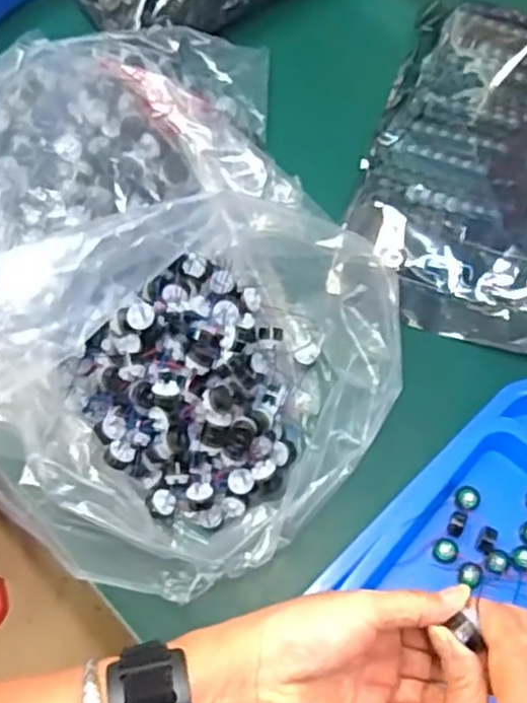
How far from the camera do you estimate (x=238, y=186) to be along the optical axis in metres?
0.651

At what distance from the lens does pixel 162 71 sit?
676mm

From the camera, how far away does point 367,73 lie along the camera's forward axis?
0.869m

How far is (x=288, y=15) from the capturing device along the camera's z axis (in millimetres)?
839

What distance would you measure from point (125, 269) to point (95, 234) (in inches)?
1.28

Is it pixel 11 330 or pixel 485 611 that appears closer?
pixel 485 611

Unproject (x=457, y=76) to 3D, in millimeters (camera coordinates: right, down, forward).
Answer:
(190, -264, 738)

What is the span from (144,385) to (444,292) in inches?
11.78

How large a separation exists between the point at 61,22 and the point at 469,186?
1.586 feet

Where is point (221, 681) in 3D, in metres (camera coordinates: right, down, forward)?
(-0.019, 0.149, 0.312)

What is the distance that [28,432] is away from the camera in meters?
0.553

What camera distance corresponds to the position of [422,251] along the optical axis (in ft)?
2.243

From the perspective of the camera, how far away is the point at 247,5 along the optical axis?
79.5 cm

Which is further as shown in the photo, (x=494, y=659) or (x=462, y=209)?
(x=462, y=209)

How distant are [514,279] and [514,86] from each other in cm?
19.0

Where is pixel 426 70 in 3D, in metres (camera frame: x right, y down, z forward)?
(0.164, -0.277, 0.759)

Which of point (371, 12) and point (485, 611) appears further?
point (371, 12)

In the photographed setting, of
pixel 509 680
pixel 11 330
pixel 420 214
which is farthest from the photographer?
pixel 420 214

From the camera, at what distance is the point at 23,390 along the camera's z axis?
53.8cm

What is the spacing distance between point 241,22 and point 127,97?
0.214 m

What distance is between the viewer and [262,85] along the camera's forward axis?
2.539 ft

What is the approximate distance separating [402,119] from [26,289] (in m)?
0.412

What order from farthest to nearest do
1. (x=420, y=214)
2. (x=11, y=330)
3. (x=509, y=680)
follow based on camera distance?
(x=420, y=214) > (x=11, y=330) > (x=509, y=680)
